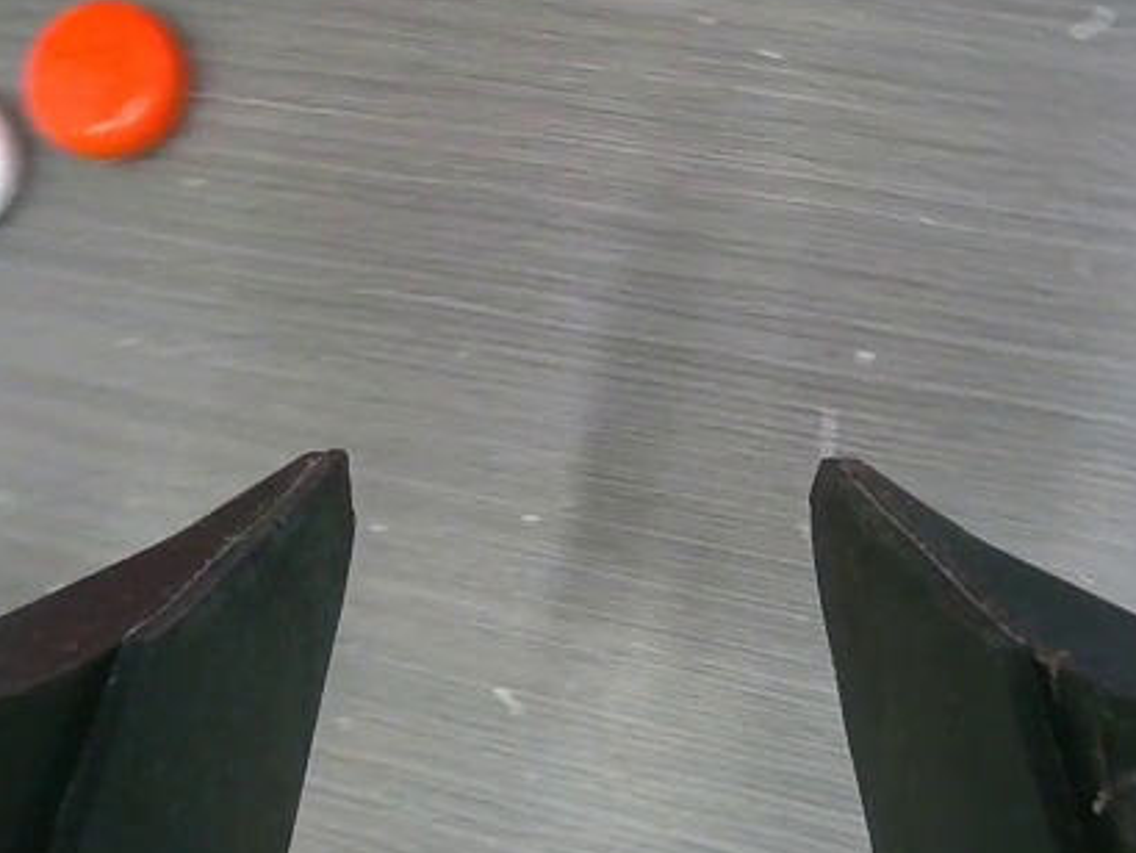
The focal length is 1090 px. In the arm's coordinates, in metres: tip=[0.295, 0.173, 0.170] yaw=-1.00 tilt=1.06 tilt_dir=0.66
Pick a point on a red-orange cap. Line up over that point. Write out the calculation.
Red-orange cap: pixel (106, 67)
Where the gripper would land: (678, 511)
Error right in the image: about -0.166 m
Error up in the image: about 0.132 m
Image right, in the arm's axes = (cos(yaw), sin(yaw)) = (cos(-1.00), sin(-1.00)) = (0.540, -0.841)
Image up, in the arm's axes = (-sin(yaw), cos(yaw)) = (0.841, 0.540)
Move = error right * image right + error up * image up = -0.166 * (0.540, -0.841) + 0.132 * (0.841, 0.540) = (0.021, 0.211) m
Goal = tip + move = (0.295, 0.173) + (0.021, 0.211) = (0.316, 0.384) m
Distance to move = sqrt(0.021^2 + 0.211^2) = 0.212 m
Lined up before the move (within 0.02 m)? 0.212 >= 0.02, so no
